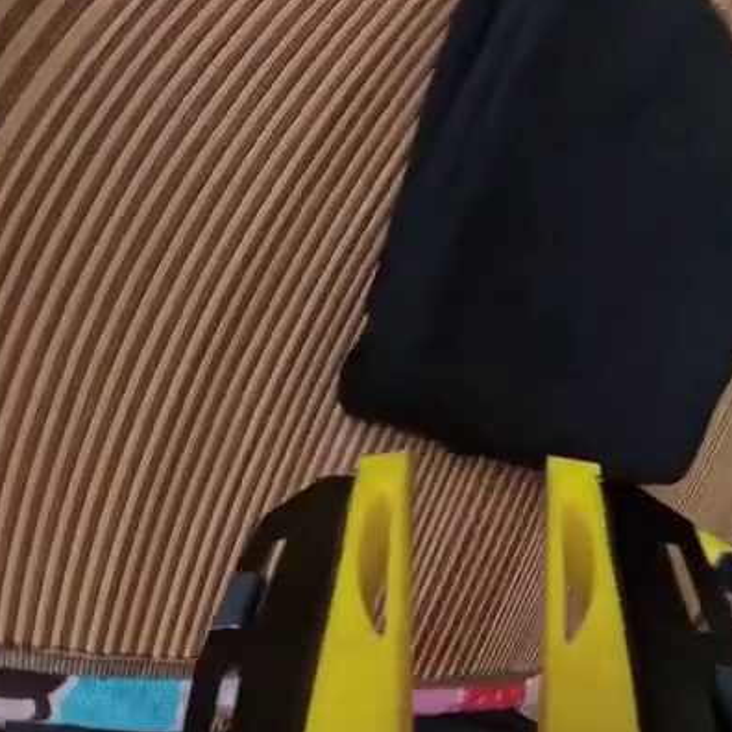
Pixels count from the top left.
farther from lens, the spot at (390,366) or the spot at (119,272):
the spot at (390,366)
nearer to lens (the spot at (130,549) / the spot at (350,392)):
the spot at (130,549)
the spot at (435,169) observed depth:
28.8cm
camera depth of the spot at (154,684):
27.3cm
true distance the spot at (154,684) to the spot at (390,366):
24.3cm
